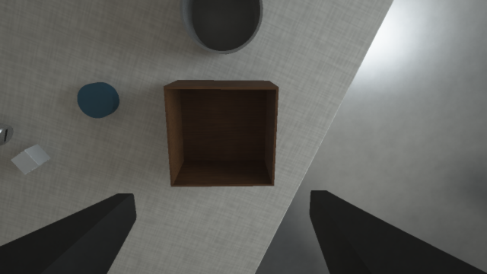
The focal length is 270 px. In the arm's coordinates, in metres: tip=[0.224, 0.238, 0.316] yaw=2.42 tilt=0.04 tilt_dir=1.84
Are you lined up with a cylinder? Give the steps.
Cylinder: pixel (98, 100)
Going straight down, the gripper lands at: (228, 102)
Error right in the image ≈ -0.174 m
Error up in the image ≈ 0.010 m
Image right, in the arm's axes = (cos(yaw), sin(yaw)) = (cos(2.42), sin(2.42)) = (-0.751, 0.661)
Image up, in the arm's axes = (-sin(yaw), cos(yaw)) = (-0.661, -0.751)
Move = error right × image right + error up × image up = -0.174 × (-0.751, 0.661) + 0.010 × (-0.661, -0.751) = (0.124, -0.123) m
Goal = tip + move = (0.224, 0.238) + (0.124, -0.123) = (0.348, 0.115) m
Length of the move = √(0.124² + (-0.123)²) = 0.175 m
Lined up (within 0.02 m)? 0.175 ≥ 0.02, so no
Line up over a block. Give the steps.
Block: pixel (30, 158)
Going straight down, the gripper lands at: (228, 102)
Error right in the image ≈ -0.278 m
Error up in the image ≈ -0.069 m
Image right, in the arm's axes = (cos(yaw), sin(yaw)) = (cos(2.42), sin(2.42)) = (-0.751, 0.661)
Image up, in the arm's axes = (-sin(yaw), cos(yaw)) = (-0.661, -0.751)
Move = error right × image right + error up × image up = -0.278 × (-0.751, 0.661) + (-0.069) × (-0.661, -0.751) = (0.254, -0.132) m
Goal = tip + move = (0.224, 0.238) + (0.254, -0.132) = (0.478, 0.106) m
Length of the move = √(0.254² + (-0.132)²) = 0.286 m
Lined up before the move (within 0.02 m)? 0.286 ≥ 0.02, so no
